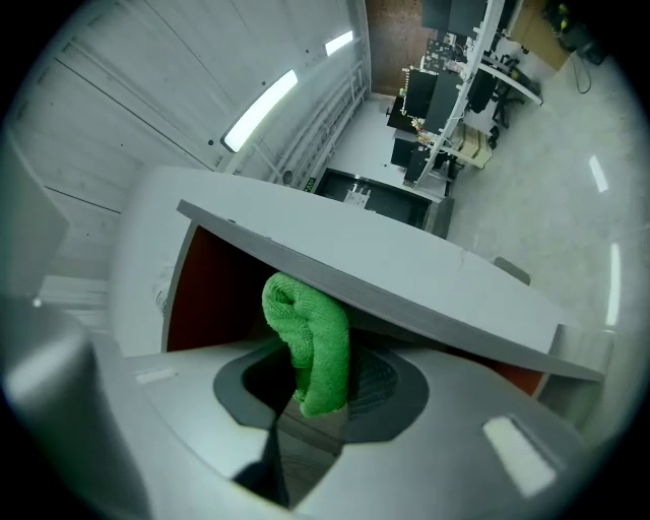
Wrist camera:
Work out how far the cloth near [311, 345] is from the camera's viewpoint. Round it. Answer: Somewhere near 7 cm.
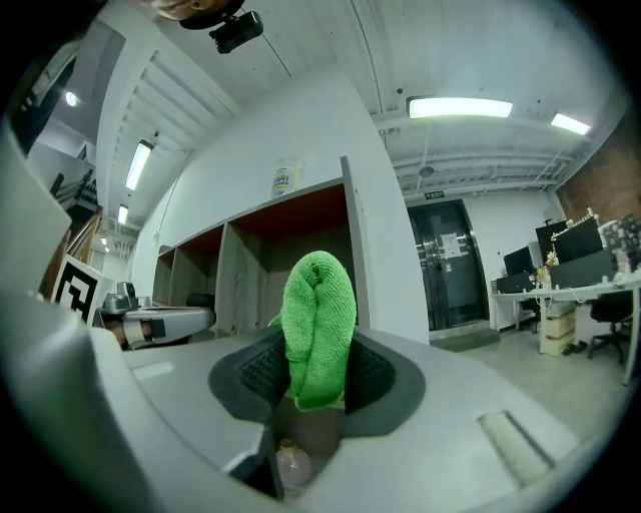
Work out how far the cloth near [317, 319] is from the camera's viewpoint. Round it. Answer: Somewhere near 8 cm.
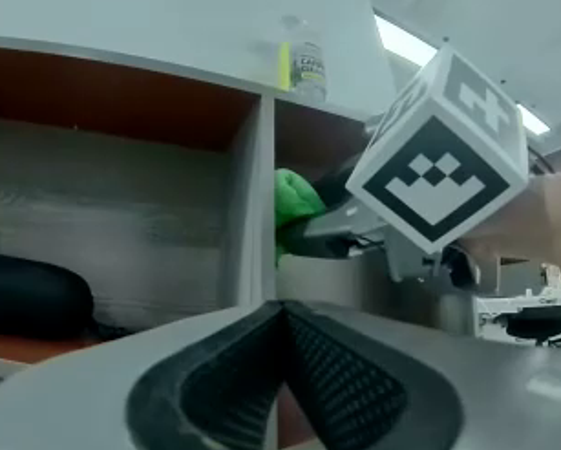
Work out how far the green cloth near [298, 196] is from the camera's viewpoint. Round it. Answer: Somewhere near 23 cm.
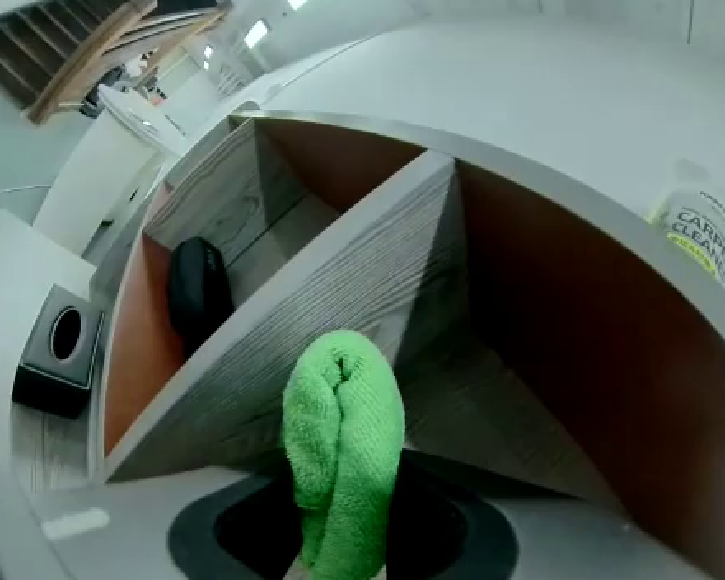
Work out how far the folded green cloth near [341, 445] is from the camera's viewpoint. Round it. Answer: Somewhere near 7 cm.
